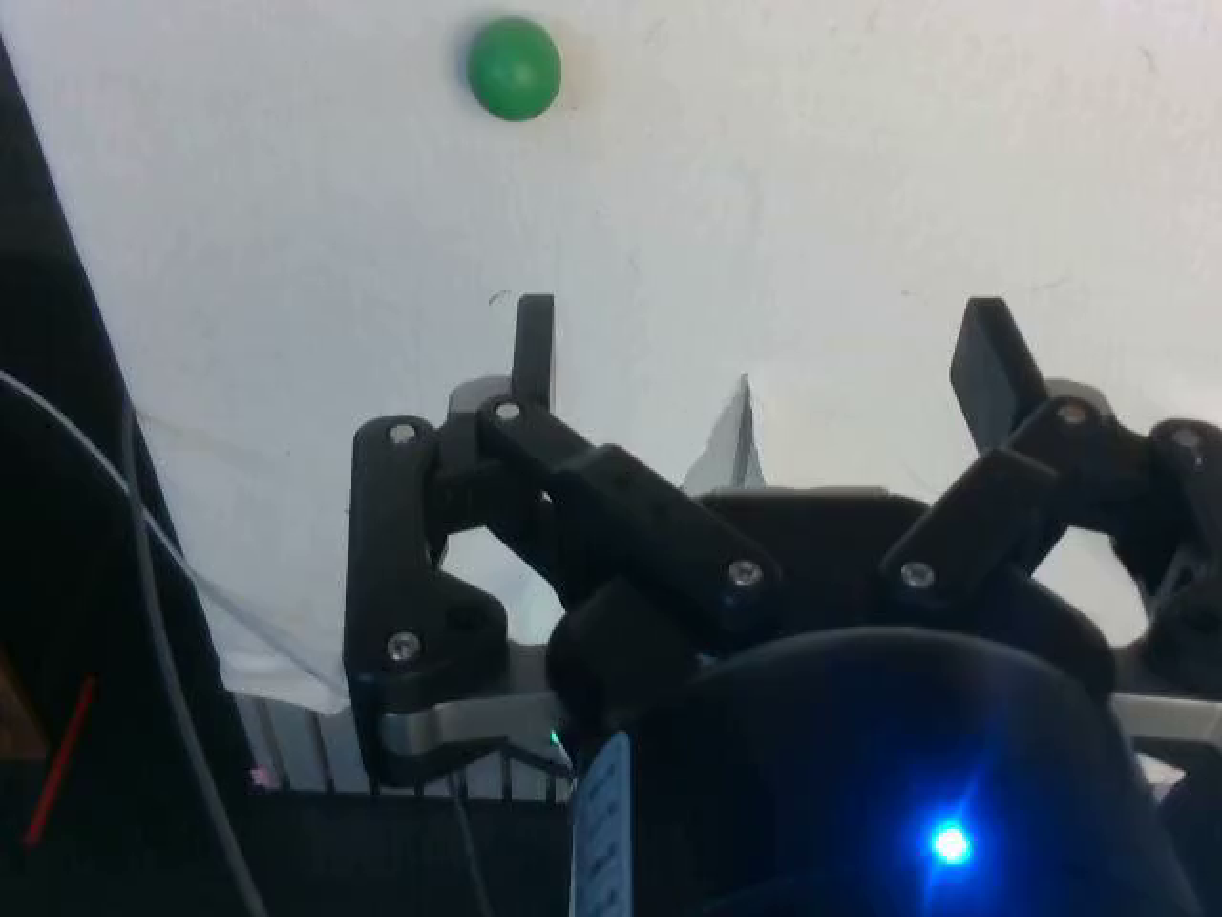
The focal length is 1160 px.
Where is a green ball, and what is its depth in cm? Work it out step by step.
Location: (516, 58)
Edge pixels: (468, 69), (560, 69)
Apparent size = 560 - 468 = 92 px
True size ~ 4.0 cm
Depth = focal length * true size / apparent size = 1160 * 4.0 / 92 = 50.4 cm
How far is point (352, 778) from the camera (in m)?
1.026
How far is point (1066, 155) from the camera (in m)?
0.572
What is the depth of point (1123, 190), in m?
0.586
